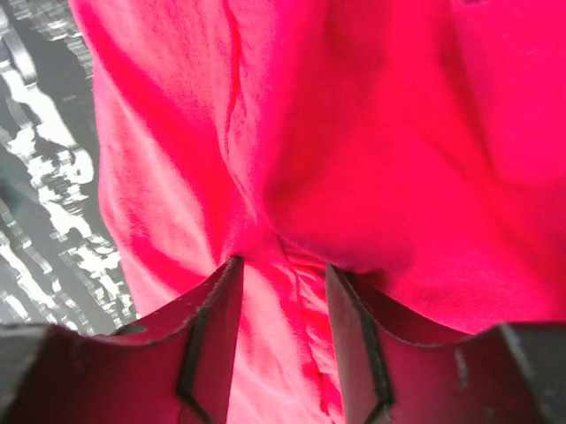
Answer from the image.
From the viewpoint of this shot, is the spot at column 72, row 136 under 20 inches away? Return a boolean.
true
Find the distance between the spot at column 462, row 200 and the spot at column 232, row 89.
3.3 inches
need distance the spot at column 71, row 98 to the spot at column 497, row 170
6.9 inches
Need to know if the spot at column 71, row 98 is further from the camera than the spot at column 255, row 18. Return a boolean.
true
how far away is the spot at column 497, row 170 from the camera in this shot
4.0 inches
Out of the spot at column 462, row 200 and the spot at column 100, row 184, which is closer in?
the spot at column 462, row 200
Estimate the distance that separates the spot at column 100, row 184 and the spot at column 72, row 136.
1.3 inches
Camera distance of the spot at column 232, row 89?
4.6 inches
